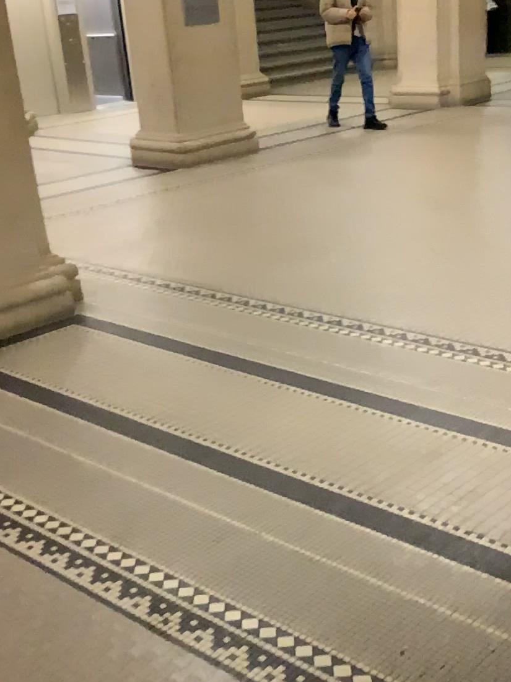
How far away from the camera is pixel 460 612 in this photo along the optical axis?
7.95ft

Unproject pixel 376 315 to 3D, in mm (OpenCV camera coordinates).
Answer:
(567, -118, 4649)

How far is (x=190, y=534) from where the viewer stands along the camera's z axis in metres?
2.92

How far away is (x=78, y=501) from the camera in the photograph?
3167 mm

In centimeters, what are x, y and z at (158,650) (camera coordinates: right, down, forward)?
(-24, 76, 240)

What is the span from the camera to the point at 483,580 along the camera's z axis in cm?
256

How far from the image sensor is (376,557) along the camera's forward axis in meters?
2.72

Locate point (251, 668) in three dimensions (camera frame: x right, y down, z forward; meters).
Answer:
(-0.01, 0.77, 2.30)

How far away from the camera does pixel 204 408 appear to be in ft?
12.5

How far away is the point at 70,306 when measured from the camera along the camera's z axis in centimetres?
506

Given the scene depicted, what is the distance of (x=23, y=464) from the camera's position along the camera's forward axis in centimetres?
346

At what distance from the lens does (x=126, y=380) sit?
4.15m

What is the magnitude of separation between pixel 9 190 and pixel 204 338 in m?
1.23
